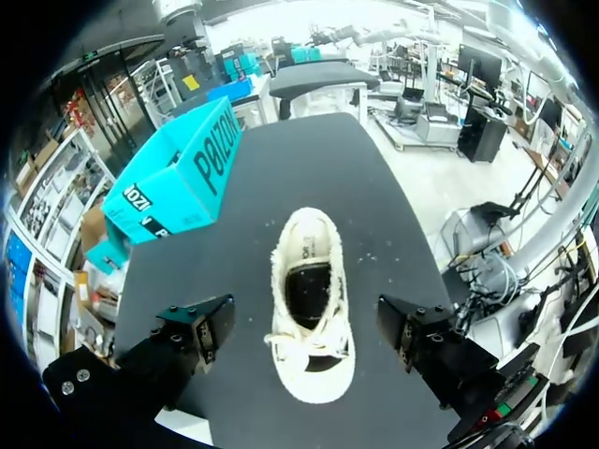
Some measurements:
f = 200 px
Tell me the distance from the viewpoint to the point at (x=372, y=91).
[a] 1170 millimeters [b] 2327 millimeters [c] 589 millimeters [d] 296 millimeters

b

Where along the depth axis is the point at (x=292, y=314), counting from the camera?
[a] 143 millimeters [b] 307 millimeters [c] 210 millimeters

c

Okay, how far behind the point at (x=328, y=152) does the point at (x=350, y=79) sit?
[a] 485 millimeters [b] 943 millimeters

a

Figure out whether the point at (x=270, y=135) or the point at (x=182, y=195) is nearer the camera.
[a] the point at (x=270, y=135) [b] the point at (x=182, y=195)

b

